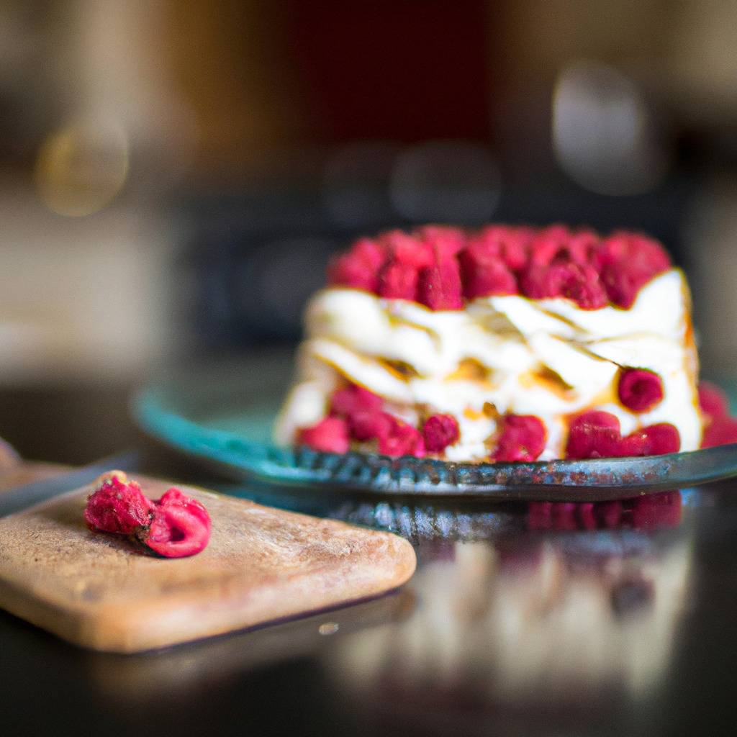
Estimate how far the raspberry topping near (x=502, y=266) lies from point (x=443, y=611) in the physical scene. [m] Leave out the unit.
0.187
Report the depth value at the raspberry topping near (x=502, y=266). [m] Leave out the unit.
0.576
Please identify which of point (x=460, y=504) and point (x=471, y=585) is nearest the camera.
point (x=471, y=585)
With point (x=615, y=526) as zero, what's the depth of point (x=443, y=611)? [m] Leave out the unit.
-0.066
